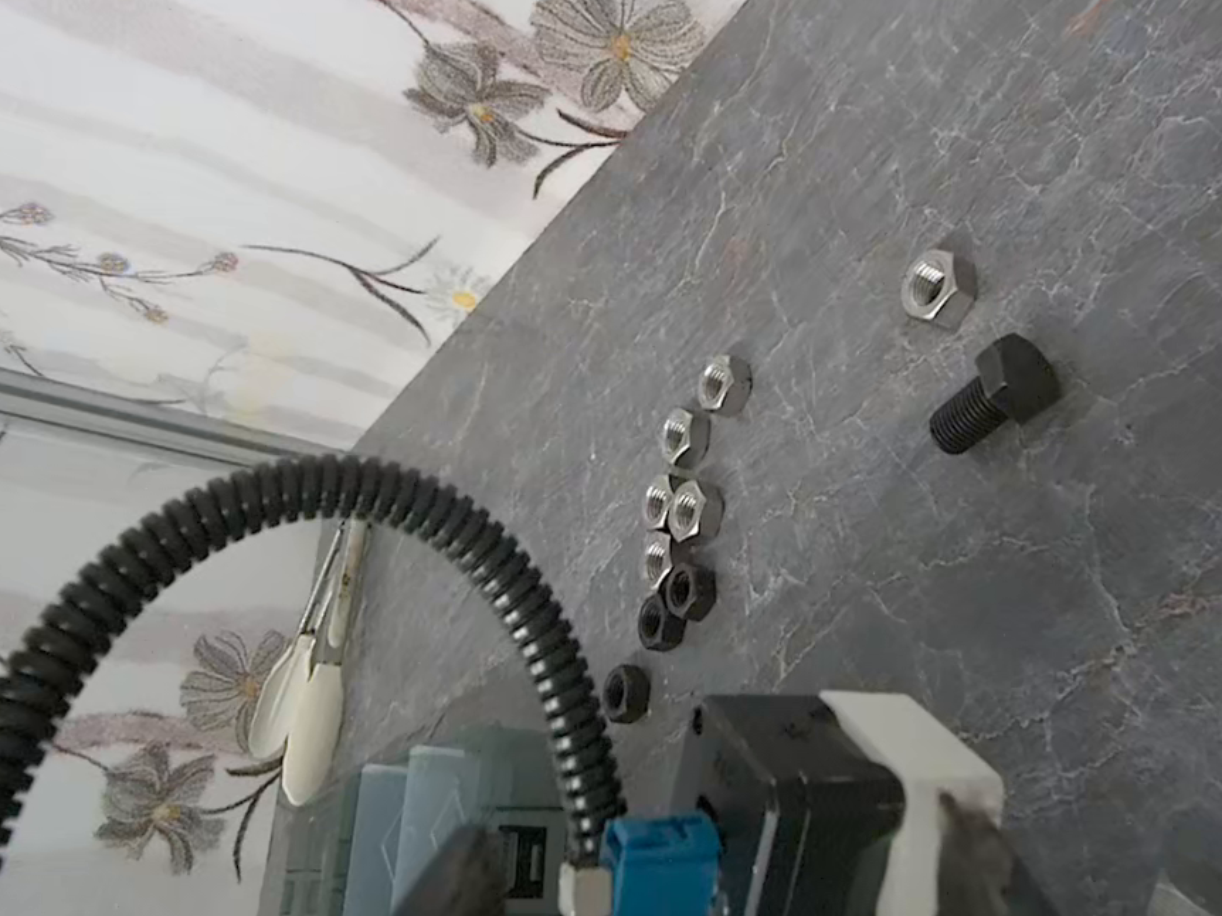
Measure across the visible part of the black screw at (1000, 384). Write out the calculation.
Real span ≈ 4.2 cm
Edges: (929, 420), (1047, 361)
Span in pixels = √((1047 - 929)² + (420 - 361)²) = 132 px
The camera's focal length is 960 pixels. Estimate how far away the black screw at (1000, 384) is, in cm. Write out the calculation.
Distance from the camera = focal length · real span / span in pixels = 960 · 4.2 / 132 = 30.5 cm
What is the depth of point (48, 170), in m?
0.67
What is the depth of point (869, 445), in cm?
35.5
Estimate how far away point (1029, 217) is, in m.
0.32
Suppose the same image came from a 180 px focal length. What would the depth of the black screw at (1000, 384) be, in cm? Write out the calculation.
Distance from the camera = focal length · real span / span in pixels = 180 · 4.2 / 132 = 5.7 cm
